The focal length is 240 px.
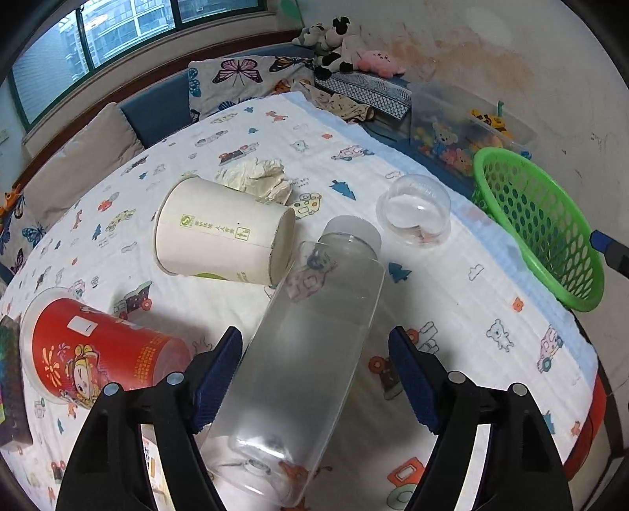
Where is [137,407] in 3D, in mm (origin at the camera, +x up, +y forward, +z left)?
(-47, 55, 60)

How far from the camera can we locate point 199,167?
265 millimetres

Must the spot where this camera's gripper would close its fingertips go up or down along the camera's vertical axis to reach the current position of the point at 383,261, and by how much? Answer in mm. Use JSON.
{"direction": "up", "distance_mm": 39}

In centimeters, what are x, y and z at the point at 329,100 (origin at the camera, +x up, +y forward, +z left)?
(73.9, 88.9, -6.9)

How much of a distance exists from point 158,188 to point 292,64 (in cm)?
103.2

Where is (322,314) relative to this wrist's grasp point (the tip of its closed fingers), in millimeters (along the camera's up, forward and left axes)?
(11, -11, -5)

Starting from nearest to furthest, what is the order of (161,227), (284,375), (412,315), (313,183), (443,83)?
(284,375) → (161,227) → (412,315) → (313,183) → (443,83)

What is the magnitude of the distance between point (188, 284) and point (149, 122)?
105.1 centimetres

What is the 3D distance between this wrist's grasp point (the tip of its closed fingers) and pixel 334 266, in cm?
3.7

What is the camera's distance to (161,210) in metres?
0.133

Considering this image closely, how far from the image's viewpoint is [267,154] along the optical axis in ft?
0.866

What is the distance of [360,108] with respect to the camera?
850 millimetres

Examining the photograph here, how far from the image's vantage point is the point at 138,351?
0.092m

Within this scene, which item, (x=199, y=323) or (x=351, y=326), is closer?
(x=351, y=326)

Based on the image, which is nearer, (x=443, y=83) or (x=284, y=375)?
(x=284, y=375)

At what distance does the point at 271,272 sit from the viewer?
0.470 feet

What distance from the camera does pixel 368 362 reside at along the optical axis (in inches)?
5.49

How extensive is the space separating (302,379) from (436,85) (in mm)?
1139

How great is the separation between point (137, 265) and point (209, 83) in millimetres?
966

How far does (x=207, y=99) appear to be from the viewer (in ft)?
2.482

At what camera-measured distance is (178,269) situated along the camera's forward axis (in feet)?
0.486

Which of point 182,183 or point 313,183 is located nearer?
point 182,183

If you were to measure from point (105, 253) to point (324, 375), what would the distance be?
270 mm

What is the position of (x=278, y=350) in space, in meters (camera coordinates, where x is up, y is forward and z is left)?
(-0.040, 0.110, 0.017)

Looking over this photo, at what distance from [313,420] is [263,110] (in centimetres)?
43.7

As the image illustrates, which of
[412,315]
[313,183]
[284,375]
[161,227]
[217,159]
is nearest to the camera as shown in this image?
[284,375]

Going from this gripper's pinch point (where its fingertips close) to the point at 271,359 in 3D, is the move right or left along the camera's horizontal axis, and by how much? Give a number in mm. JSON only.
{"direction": "left", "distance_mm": 20}
